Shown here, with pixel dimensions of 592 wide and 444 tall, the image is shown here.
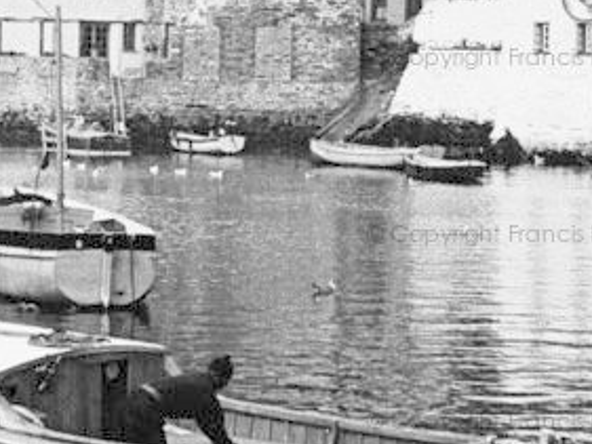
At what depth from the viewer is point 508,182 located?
7720 centimetres

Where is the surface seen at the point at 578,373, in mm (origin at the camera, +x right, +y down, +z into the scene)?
(3859, 2075, 37646)

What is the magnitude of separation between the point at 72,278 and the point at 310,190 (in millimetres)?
29298

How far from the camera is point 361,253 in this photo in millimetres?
54931

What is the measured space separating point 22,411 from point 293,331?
15585 millimetres

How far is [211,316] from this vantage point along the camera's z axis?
4366cm

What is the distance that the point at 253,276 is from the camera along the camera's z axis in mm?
49776

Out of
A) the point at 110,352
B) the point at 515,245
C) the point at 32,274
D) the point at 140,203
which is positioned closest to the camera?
the point at 110,352

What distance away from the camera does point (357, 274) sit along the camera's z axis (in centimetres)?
5086

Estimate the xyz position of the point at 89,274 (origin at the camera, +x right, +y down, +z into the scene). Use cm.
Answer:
(-331, 85, 4398)

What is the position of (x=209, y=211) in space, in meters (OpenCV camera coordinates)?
(-2.04, -0.25, 64.78)

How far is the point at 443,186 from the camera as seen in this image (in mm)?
76650

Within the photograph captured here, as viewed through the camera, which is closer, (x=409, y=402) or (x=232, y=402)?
(x=232, y=402)

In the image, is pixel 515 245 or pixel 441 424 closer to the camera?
pixel 441 424

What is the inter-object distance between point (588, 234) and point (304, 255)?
7.78 metres

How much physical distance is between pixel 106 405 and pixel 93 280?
54.4 feet

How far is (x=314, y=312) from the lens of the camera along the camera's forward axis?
4455 cm

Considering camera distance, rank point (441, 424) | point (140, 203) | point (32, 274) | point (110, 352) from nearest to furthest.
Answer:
point (110, 352)
point (441, 424)
point (32, 274)
point (140, 203)

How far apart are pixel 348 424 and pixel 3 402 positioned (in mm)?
3366

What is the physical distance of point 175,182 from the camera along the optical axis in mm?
76441

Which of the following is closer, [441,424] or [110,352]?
[110,352]

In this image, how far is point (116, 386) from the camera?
2744cm

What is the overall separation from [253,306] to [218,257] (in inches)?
324
